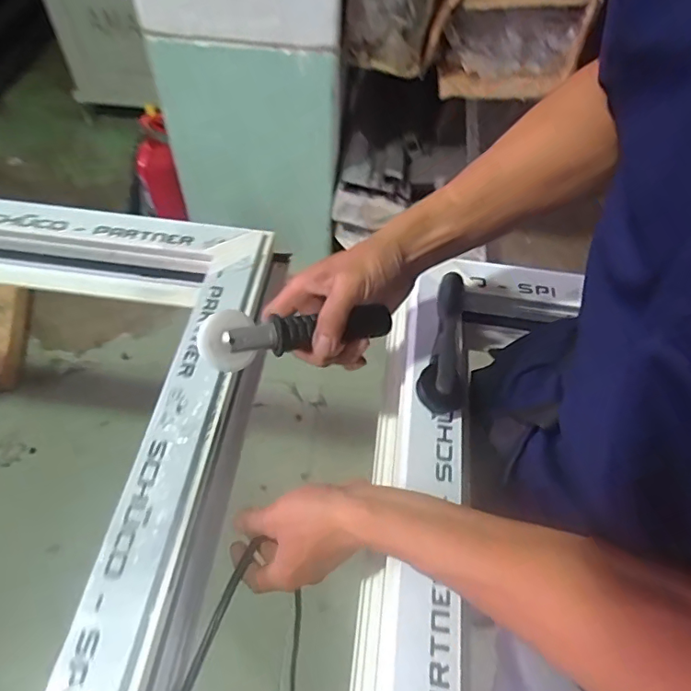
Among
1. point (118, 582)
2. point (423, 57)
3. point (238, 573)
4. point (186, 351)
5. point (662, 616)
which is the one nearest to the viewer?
point (662, 616)

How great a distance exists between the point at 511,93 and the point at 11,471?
160.6 cm

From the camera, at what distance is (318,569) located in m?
0.411

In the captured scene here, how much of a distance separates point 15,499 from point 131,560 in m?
1.147

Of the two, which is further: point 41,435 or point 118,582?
point 41,435

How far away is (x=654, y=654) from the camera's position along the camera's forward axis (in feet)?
0.866

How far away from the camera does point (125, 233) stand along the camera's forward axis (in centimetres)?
61.3

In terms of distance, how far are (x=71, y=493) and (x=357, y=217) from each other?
1079 mm

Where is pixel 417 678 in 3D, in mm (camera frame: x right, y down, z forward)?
(51, 236, 370)

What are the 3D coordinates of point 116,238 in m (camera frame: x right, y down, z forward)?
(-0.271, -0.126, 0.608)

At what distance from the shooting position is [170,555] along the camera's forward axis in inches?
16.55

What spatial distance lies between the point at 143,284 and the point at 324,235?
1015mm

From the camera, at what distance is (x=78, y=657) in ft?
1.207

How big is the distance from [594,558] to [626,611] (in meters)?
0.032

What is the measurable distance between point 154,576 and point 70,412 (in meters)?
1.250

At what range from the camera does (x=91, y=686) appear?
0.359 metres

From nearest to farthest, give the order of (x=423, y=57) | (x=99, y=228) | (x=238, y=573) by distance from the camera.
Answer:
(x=238, y=573) → (x=99, y=228) → (x=423, y=57)

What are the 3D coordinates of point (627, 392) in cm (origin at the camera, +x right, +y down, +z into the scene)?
(15.1, 2.5, 27.8)

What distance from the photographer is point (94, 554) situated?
4.250 ft

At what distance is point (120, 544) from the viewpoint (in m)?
0.414

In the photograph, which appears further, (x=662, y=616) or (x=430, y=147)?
(x=430, y=147)

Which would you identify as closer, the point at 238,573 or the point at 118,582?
the point at 118,582

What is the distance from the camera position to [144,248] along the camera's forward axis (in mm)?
607
